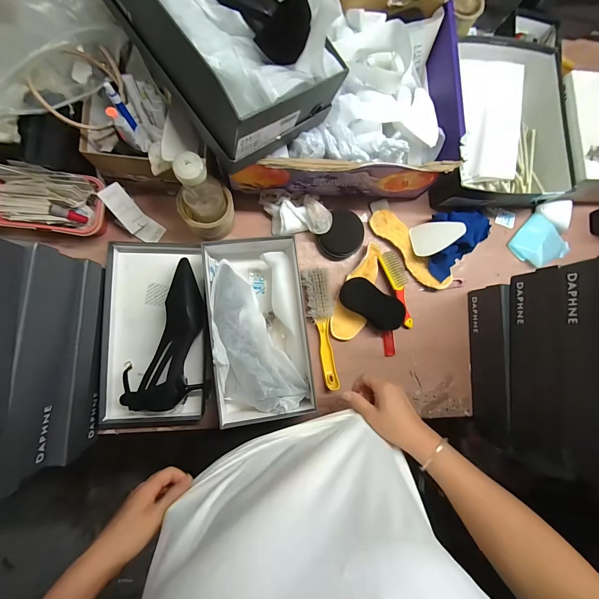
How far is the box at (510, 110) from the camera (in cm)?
62.7
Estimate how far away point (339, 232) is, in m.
0.56
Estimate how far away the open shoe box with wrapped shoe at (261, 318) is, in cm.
52.6
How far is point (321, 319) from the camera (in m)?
0.56
